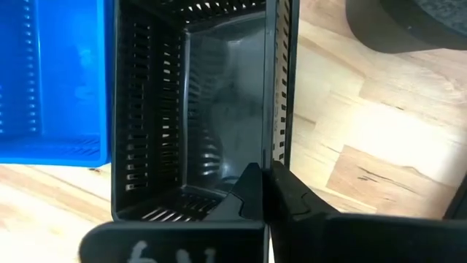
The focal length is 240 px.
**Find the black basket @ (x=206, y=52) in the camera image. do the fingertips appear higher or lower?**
lower

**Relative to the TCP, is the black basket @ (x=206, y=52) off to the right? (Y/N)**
N

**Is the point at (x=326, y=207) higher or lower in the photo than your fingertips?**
lower

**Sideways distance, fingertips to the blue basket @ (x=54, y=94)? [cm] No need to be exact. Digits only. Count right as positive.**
-18

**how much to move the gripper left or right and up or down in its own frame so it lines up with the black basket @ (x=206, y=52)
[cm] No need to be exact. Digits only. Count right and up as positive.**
(-3, 5)

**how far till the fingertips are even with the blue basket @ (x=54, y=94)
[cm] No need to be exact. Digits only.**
13

